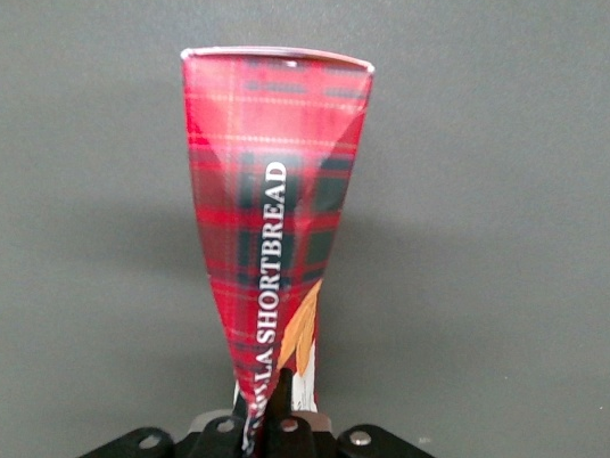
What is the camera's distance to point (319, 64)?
0.095m

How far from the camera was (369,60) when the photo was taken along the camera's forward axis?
0.656 feet

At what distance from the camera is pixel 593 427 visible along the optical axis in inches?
10.07

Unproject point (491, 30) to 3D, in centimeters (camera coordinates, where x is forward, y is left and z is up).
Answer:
(19.9, -8.2, 8.8)

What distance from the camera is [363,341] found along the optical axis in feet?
0.772

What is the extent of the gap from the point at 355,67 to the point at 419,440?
0.753 ft

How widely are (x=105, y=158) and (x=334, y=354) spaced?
0.497ft

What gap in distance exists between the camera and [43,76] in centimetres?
19.5

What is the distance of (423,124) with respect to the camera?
0.208 metres

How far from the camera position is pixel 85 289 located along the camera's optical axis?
22.1 cm

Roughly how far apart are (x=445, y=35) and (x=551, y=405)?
209mm

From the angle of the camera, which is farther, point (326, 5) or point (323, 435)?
point (326, 5)

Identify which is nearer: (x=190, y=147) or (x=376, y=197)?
(x=190, y=147)

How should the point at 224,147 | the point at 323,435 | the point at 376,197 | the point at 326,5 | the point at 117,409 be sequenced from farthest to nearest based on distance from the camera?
the point at 117,409 → the point at 376,197 → the point at 326,5 → the point at 323,435 → the point at 224,147

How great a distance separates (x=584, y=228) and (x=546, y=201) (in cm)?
2.6

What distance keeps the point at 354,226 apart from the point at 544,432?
0.562ft

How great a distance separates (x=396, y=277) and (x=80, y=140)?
0.166 metres

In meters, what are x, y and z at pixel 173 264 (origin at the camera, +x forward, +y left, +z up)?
(0.220, 0.066, -0.018)

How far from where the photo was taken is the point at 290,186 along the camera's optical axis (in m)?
0.098

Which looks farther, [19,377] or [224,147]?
[19,377]

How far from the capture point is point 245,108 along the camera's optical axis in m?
0.096

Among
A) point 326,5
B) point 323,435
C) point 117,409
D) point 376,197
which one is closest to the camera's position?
point 323,435

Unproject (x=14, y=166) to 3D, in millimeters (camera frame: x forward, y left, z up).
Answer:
(204, 136, 29)
